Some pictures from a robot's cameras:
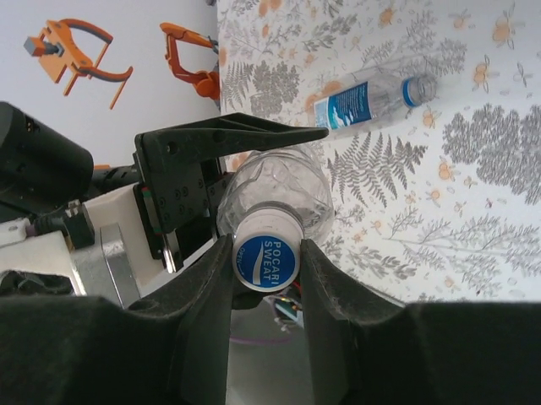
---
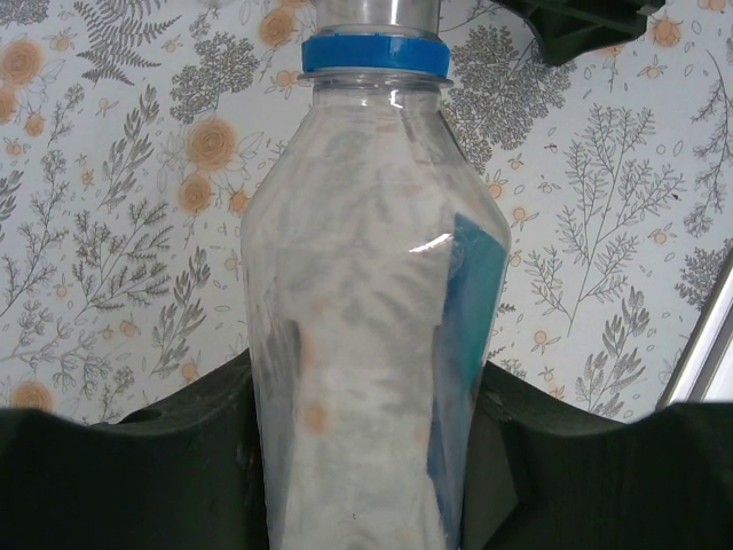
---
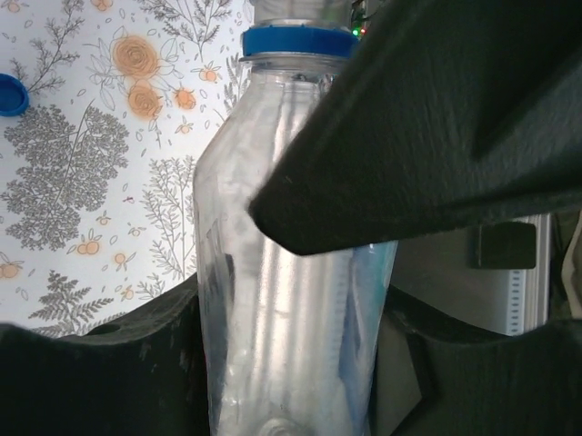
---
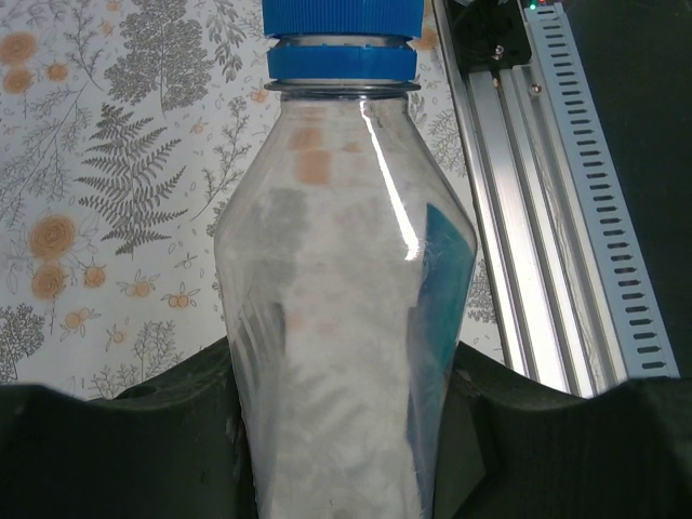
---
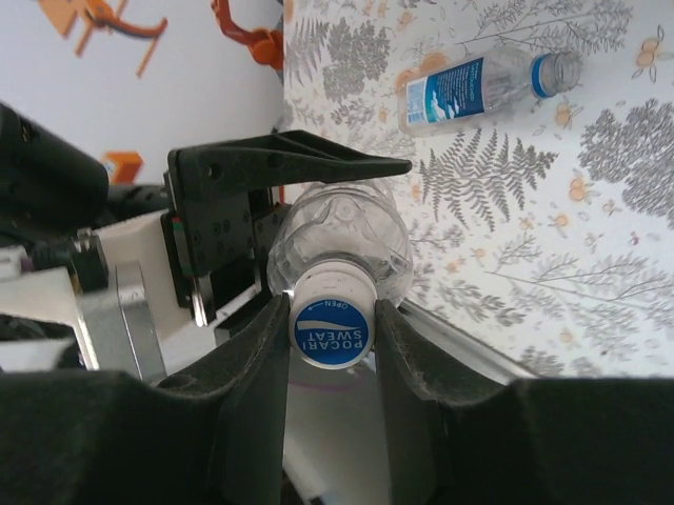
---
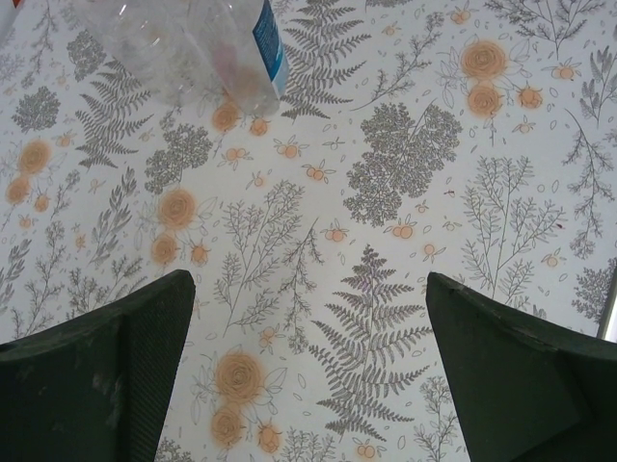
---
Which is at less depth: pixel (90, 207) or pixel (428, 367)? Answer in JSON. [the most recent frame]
{"answer": "pixel (428, 367)"}
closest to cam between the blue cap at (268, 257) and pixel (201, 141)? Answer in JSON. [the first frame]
{"answer": "blue cap at (268, 257)"}
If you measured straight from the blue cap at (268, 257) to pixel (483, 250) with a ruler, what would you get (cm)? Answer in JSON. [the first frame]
{"answer_cm": 28.5}
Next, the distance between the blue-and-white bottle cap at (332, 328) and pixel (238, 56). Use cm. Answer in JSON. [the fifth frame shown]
{"answer_cm": 72.6}
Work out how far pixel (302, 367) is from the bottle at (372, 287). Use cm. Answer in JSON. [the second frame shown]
{"answer_cm": 2.0}
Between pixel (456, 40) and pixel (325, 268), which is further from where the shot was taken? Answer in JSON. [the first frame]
{"answer": "pixel (456, 40)"}
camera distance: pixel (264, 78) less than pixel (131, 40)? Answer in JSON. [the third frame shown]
{"answer": true}
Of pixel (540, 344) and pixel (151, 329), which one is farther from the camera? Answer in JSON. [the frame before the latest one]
{"answer": "pixel (540, 344)"}
